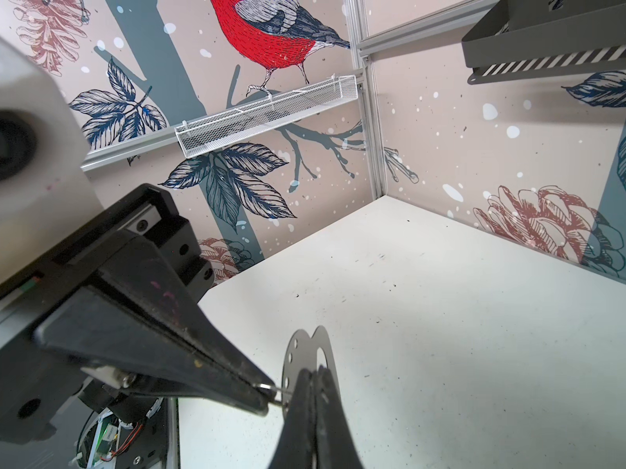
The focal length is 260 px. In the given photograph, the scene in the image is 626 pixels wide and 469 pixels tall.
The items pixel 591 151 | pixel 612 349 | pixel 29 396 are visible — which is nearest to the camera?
pixel 29 396

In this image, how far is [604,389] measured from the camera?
322 mm

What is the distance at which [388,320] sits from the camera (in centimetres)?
48.4

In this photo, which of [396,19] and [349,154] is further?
[349,154]

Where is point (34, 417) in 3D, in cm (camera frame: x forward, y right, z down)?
(10.4, -10.8, 6.6)

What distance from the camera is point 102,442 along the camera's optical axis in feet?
1.426

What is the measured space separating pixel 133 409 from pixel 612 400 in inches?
25.62

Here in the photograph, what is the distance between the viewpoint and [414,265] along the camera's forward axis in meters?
0.582

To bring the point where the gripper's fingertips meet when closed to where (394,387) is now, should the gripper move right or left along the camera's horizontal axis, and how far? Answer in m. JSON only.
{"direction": "right", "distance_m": 0.119}

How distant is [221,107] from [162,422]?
62.0 cm

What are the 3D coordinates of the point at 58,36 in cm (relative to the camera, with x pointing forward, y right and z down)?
(49.8, -48.1, -35.2)

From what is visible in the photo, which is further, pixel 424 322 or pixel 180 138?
pixel 180 138

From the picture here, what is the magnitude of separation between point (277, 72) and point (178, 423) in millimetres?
740

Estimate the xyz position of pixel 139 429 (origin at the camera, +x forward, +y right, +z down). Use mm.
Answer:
(426, -276, 290)

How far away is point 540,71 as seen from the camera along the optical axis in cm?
33.0

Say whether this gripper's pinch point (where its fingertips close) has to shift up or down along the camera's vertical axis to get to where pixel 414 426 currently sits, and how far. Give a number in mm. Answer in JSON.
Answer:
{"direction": "down", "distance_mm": 183}

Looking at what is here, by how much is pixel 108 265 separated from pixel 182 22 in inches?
26.59

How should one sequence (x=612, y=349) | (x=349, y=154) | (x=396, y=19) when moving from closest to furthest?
(x=612, y=349) < (x=396, y=19) < (x=349, y=154)

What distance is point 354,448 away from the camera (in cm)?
6.2

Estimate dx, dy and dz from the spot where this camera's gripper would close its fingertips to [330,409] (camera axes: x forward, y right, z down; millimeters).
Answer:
(-22, 5, -4)

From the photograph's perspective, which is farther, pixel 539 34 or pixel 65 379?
pixel 539 34

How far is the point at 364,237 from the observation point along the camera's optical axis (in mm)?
721

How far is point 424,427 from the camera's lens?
1.115 ft

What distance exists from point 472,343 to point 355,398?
7.80 inches

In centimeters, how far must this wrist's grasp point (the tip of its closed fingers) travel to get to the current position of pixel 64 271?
10.0

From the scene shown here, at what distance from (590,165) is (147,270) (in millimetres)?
640

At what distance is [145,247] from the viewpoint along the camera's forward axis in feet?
0.363
